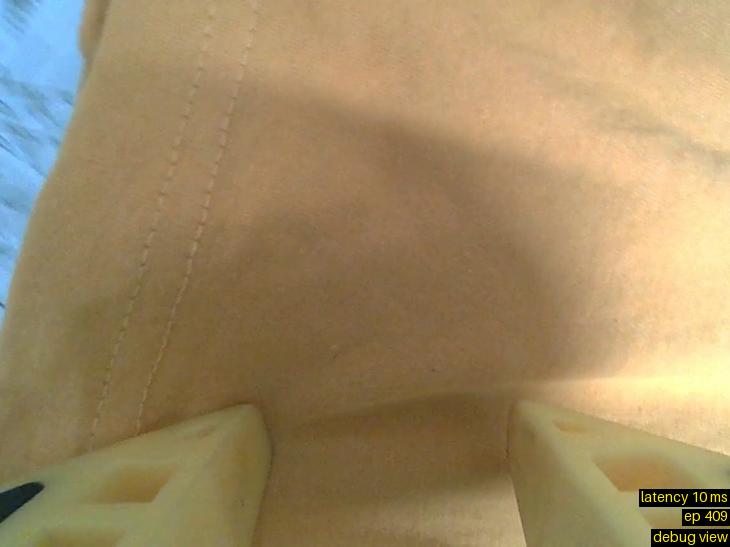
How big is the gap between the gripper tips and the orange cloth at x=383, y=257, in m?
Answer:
0.032 m
